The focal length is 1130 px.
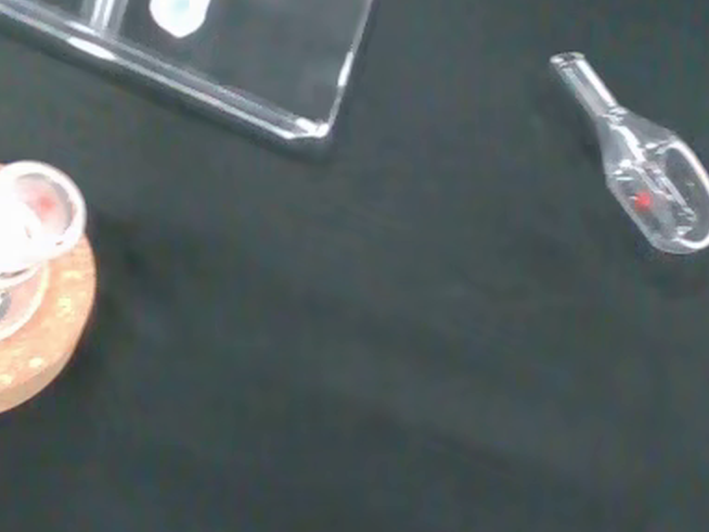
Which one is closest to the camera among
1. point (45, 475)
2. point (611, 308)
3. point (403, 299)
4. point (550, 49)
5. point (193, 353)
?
point (45, 475)

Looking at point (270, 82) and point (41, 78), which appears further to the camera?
point (270, 82)

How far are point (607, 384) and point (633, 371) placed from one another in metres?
0.015

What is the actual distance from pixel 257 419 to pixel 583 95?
0.218 meters

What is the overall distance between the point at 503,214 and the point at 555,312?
4.7 cm

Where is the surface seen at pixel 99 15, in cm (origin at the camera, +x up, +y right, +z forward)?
(9.5, -9.7, 44.1)

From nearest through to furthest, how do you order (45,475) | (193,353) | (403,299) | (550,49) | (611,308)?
(45,475) < (193,353) < (403,299) < (611,308) < (550,49)

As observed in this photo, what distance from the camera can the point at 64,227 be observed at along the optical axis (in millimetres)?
314

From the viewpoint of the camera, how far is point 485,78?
498 mm

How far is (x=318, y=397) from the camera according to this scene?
0.413m

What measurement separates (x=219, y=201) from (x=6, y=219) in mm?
127

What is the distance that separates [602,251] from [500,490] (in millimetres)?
121

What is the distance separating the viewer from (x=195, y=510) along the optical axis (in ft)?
1.254

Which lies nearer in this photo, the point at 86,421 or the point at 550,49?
the point at 86,421

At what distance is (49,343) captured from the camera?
14.17 inches

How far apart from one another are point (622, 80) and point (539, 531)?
8.68 inches

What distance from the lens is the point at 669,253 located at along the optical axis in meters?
0.497

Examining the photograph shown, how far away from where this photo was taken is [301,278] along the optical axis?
1.408 ft

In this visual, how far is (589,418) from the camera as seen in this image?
0.451 meters

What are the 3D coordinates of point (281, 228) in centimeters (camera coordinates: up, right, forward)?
(1.4, -2.8, 43.4)

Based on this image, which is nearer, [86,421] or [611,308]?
[86,421]

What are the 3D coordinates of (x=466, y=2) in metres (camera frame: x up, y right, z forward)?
(0.118, 0.050, 0.511)

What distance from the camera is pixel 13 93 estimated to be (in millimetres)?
417
